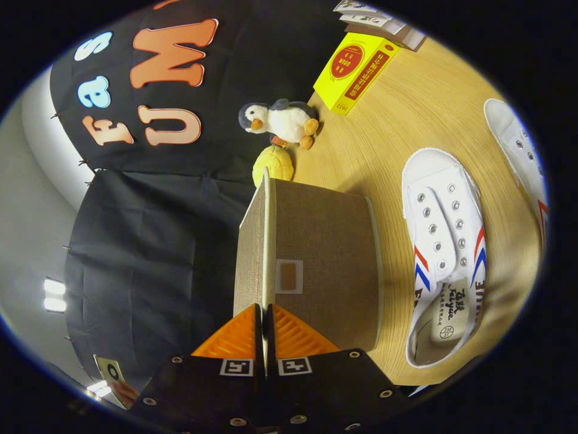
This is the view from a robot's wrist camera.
depth at the storage box at <329, 265>	210 mm
the wooden table at <398, 126> to the yellow round toy at <274, 164> dist	383 mm
the wooden table at <398, 126> camera range	238 mm
the yellow round toy at <274, 164> or the plush penguin at <280, 120> nearer camera	The plush penguin
estimated depth of the spot at <201, 199>	1098 mm
